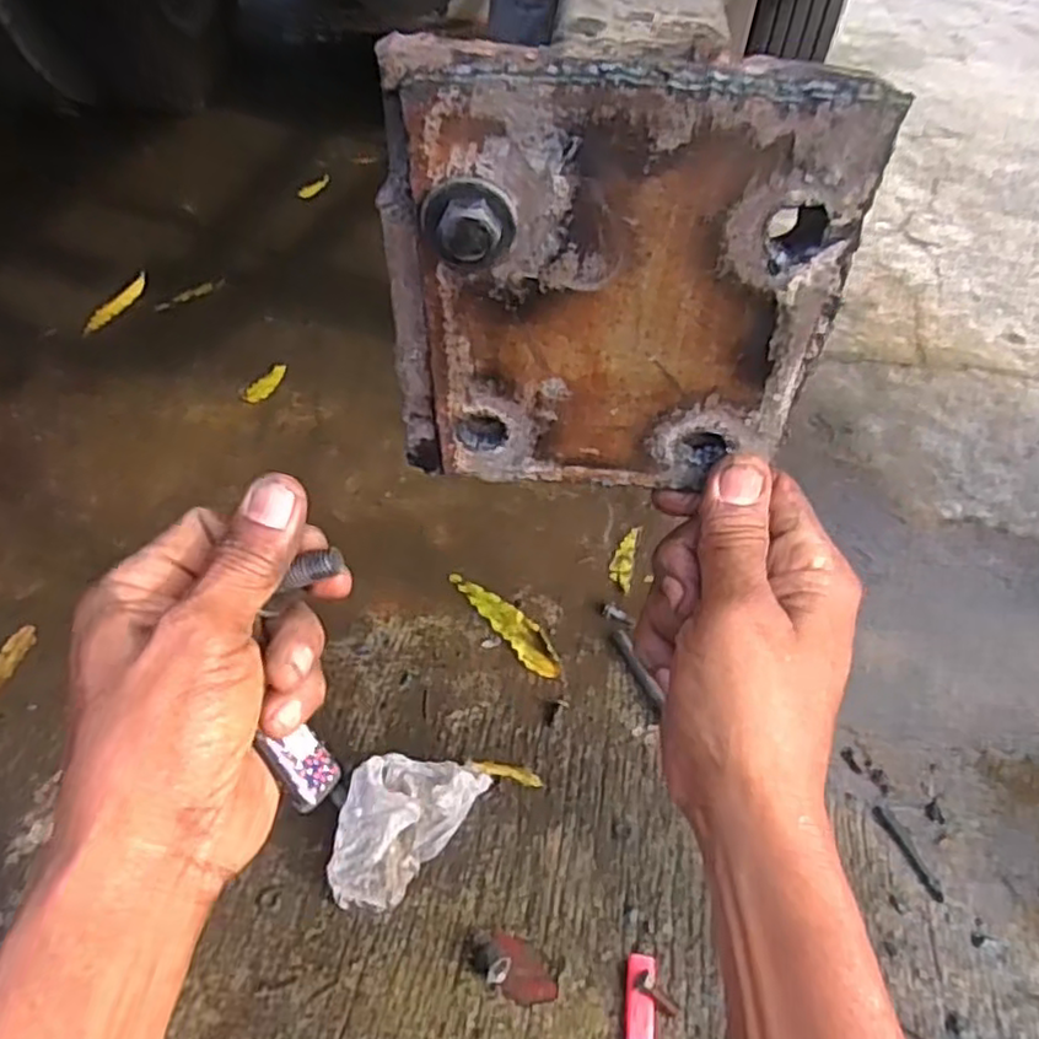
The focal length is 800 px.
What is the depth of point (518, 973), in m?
0.682
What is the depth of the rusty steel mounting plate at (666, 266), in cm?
24.3
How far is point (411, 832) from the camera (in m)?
0.731
